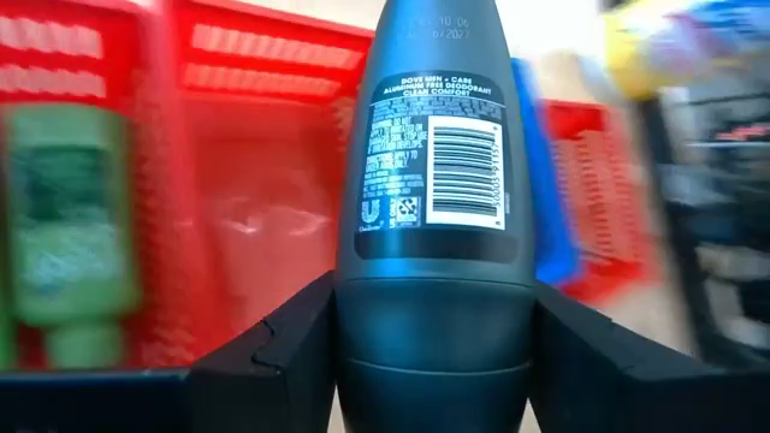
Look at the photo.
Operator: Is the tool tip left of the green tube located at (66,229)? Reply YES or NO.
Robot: NO
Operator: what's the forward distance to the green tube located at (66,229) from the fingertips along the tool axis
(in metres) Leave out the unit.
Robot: 0.05
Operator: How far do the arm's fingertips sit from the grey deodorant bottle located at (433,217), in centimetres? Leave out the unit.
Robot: 4
